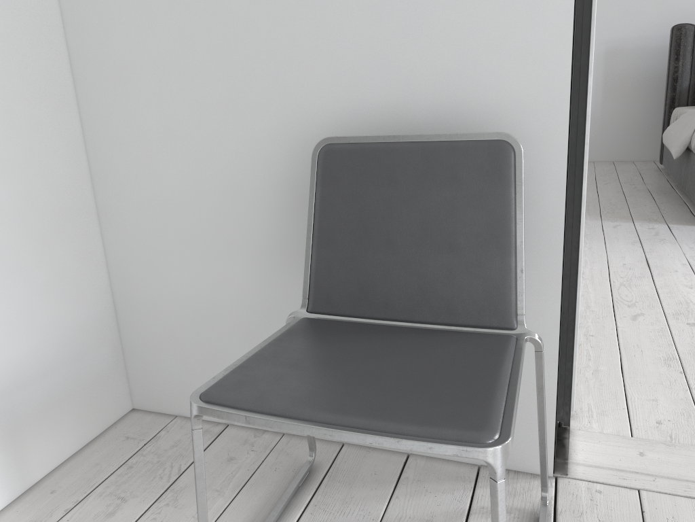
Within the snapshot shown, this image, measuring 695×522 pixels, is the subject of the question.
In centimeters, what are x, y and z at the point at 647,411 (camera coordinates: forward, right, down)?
(163, 81, 41)

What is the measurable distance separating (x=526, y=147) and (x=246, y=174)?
25.4 inches

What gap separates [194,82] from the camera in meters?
1.42

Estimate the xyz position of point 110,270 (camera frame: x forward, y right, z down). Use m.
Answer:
(1.68, -0.66, 0.03)

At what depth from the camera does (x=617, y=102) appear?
18.3 feet

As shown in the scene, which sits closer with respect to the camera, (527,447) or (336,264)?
(336,264)

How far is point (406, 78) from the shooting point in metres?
1.25

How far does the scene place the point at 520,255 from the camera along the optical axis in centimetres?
111

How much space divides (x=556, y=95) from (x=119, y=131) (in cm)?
105

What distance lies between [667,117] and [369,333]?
16.0ft

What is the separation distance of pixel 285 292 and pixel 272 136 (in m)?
0.38

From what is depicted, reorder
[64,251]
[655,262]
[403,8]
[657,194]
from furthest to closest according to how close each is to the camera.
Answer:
[657,194], [655,262], [64,251], [403,8]

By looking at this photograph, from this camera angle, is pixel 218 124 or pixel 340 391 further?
pixel 218 124

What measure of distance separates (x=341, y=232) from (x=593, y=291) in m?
1.65

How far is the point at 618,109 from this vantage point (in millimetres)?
5585

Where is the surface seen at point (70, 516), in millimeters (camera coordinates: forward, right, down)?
(1361, -625, 581)

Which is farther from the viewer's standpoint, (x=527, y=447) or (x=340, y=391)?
(x=527, y=447)

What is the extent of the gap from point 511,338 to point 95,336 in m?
1.14

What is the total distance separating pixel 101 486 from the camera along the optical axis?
1455 mm

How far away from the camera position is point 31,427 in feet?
4.81

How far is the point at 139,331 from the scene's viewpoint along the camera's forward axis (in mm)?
1709

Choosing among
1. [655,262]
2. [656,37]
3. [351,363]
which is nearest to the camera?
[351,363]

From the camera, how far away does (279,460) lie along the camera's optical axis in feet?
4.97
